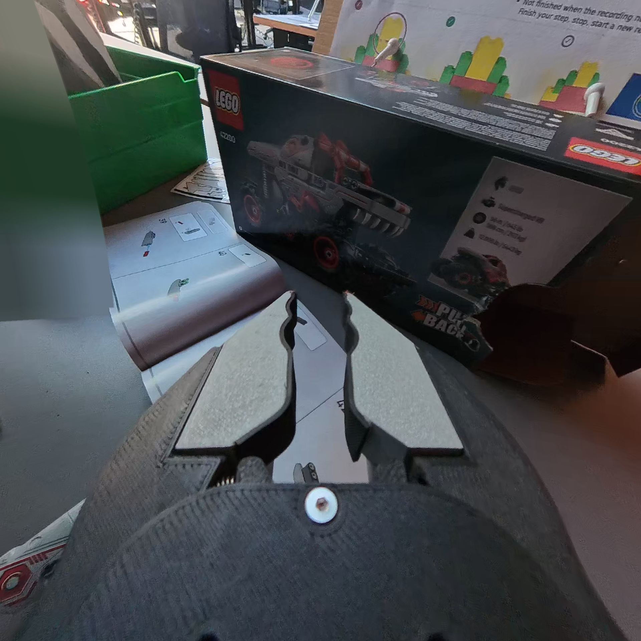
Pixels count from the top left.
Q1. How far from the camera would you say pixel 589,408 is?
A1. about 7.7 inches

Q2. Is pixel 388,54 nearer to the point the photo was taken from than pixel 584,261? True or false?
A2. false

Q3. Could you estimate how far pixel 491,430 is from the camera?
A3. about 2.7 inches

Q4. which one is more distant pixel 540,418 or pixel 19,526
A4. pixel 540,418

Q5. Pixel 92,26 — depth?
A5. about 12.0 inches

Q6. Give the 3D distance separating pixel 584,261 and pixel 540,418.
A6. about 4.7 inches

